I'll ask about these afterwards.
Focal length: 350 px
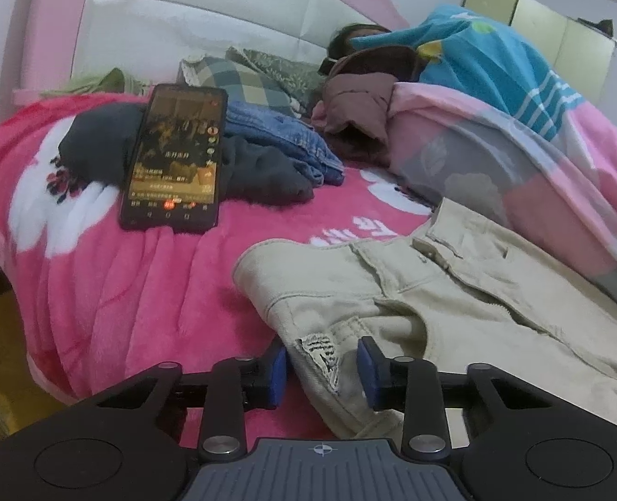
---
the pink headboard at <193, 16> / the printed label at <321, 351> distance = 80.7 cm.
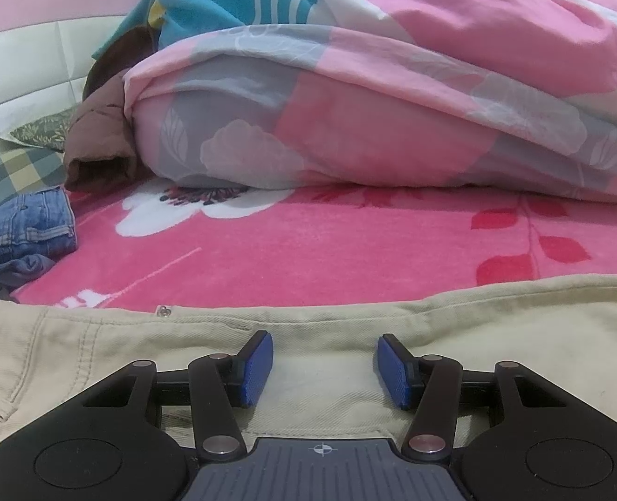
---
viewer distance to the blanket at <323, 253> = 25.9 cm.
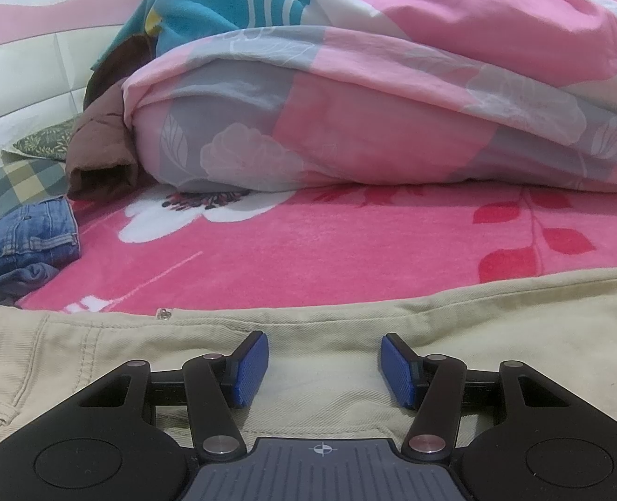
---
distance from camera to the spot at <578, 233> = 23.1 cm.
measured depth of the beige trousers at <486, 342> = 14.2 cm.
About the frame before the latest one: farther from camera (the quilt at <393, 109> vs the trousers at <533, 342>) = The quilt.
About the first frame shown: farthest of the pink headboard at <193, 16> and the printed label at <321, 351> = The pink headboard.
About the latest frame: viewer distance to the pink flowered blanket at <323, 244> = 26.9 cm.
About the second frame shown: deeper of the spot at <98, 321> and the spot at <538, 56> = The spot at <538, 56>.
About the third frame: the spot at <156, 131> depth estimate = 37.1 cm.
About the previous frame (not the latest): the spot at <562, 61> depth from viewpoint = 20.4 cm.
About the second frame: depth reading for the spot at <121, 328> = 14.8 cm.
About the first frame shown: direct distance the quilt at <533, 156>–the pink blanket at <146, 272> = 47.8 cm.
